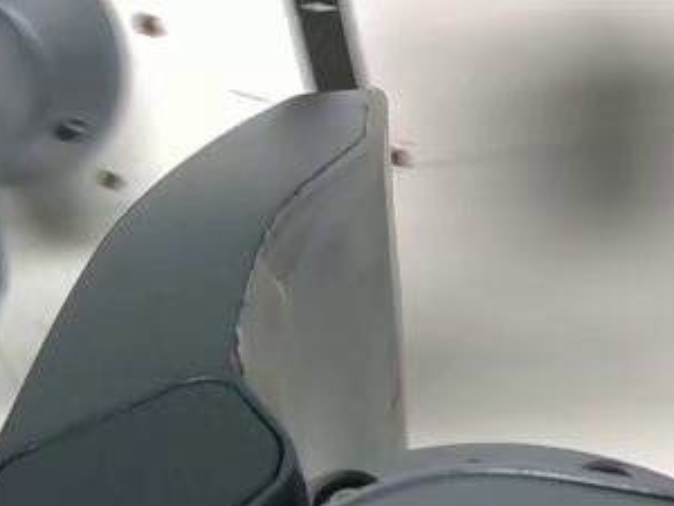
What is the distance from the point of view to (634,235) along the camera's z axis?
347mm

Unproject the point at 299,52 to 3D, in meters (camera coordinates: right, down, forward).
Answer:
(-0.013, -0.074, 0.319)

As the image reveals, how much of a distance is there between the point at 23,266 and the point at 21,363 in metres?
0.06

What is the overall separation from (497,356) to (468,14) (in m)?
0.16

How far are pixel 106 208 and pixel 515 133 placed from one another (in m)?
0.17

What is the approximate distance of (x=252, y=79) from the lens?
12.86 inches

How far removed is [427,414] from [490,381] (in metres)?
0.04

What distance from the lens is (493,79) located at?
317 mm

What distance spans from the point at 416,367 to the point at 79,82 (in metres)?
0.19

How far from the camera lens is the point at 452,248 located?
0.36 m

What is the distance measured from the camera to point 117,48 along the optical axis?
32.2 cm

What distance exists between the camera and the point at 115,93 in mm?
328

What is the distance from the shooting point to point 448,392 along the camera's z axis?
40.2 centimetres

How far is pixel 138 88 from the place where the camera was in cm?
33.3

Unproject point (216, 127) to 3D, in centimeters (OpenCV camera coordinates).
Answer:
(-4.6, -4.9, 33.9)

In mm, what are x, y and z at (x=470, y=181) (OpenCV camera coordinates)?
(52, -28, 341)

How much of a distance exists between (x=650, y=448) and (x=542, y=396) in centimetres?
6.0

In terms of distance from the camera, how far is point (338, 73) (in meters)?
0.32
